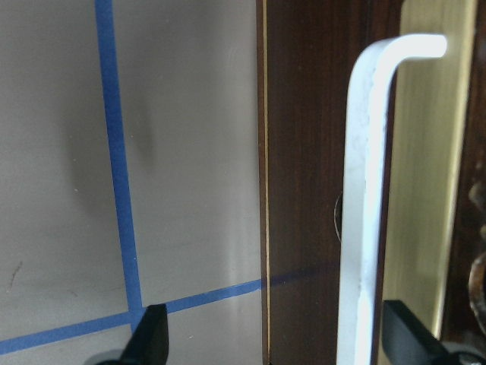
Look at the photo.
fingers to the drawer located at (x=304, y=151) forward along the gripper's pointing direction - 7cm
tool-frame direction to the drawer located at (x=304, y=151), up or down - up
